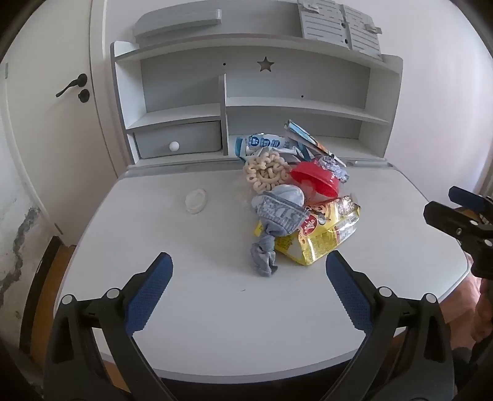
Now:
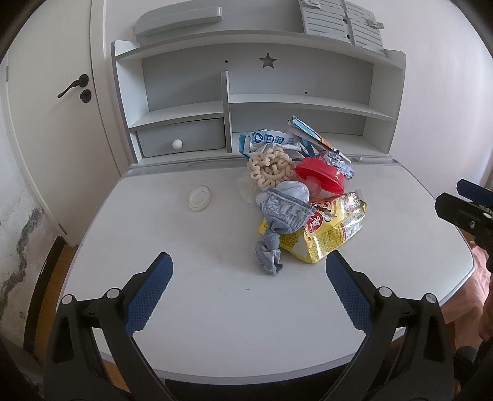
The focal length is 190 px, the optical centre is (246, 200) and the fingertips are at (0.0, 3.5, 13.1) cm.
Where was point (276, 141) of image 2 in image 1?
[272, 145]
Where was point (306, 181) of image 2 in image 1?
[301, 185]
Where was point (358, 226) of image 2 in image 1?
[352, 229]
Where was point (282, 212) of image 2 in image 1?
[277, 215]
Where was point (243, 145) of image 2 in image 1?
[239, 148]
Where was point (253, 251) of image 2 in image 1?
[248, 253]
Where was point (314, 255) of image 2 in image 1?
[309, 257]
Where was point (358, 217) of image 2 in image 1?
[352, 220]
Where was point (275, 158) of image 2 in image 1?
[271, 162]
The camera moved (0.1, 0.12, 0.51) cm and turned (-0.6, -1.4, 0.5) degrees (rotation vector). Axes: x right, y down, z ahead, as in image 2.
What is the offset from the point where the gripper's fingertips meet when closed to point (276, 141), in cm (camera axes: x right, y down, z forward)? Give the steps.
Match in image 1: (272, 145)
Lens distortion: small
Corrected for the turn = (272, 145) rotated by (0.6, 1.4, -0.5) degrees = (276, 142)
Disparity in y = 142 - 141 = 1 px, too small to triangulate
Depth by eye ~ 34.1 cm
Right of the camera ~ 5.6 cm
Down from the camera ~ -11.0 cm
Offset = (right, down, depth) - fingertips = (5.6, -11.0, 34.1) - (0.0, 3.5, 13.1) = (5.6, -14.5, 21.0) cm
Would closing now pinch that exact spot? no
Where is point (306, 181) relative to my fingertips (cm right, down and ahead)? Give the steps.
Match in image 1: (301, 185)
Lens distortion: small
Corrected for the turn = (301, 185) rotated by (0.6, 1.4, -0.5) degrees = (306, 182)
Disparity in y = 182 - 181 = 1 px, too small to triangulate
Depth by eye ~ 26.9 cm
Right of the camera ~ 8.7 cm
Down from the camera ~ -2.8 cm
Offset = (right, down, depth) - fingertips = (8.7, -2.8, 26.9) - (0.0, 3.5, 13.1) = (8.7, -6.3, 13.8) cm
Would closing now pinch that exact spot? no
